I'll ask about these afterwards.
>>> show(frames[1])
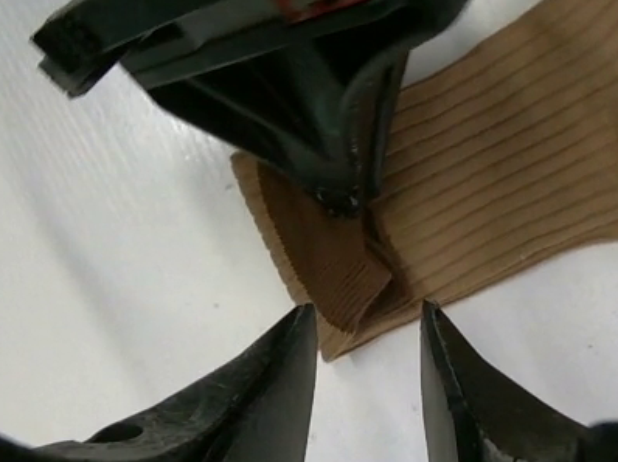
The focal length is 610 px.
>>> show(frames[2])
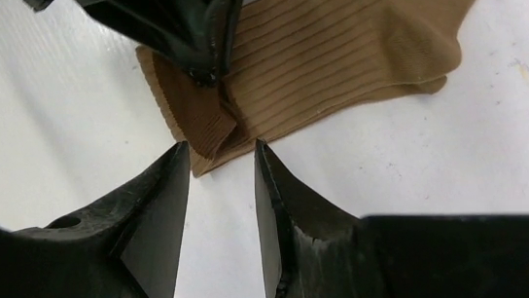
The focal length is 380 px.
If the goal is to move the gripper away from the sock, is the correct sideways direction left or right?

left

